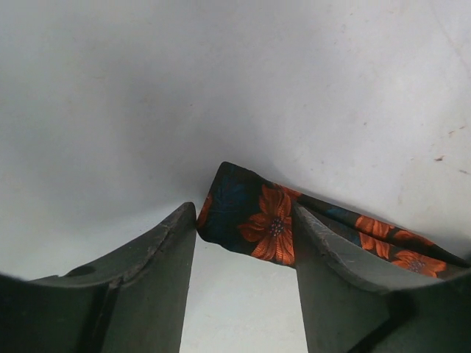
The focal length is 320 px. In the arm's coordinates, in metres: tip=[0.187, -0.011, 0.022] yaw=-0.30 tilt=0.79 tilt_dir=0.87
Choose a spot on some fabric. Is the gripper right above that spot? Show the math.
Fabric: pixel (245, 216)
Where the gripper would land: (234, 209)
Error right in the image ≈ 0.005 m
Error up in the image ≈ -0.004 m
Image right, in the arm's axes = (cos(yaw), sin(yaw)) = (cos(-0.30), sin(-0.30)) = (0.955, -0.296)
Image up, in the arm's axes = (-sin(yaw), cos(yaw)) = (0.296, 0.955)
Move = error right × image right + error up × image up = 0.005 × (0.955, -0.296) + (-0.004) × (0.296, 0.955) = (0.004, -0.005) m
Target = tip + move = (0.187, -0.011) + (0.004, -0.005) = (0.191, -0.016) m
Distance to move = √(0.004² + (-0.005)²) = 0.006 m
Lined up (within 0.02 m)? 0.006 < 0.02, so yes
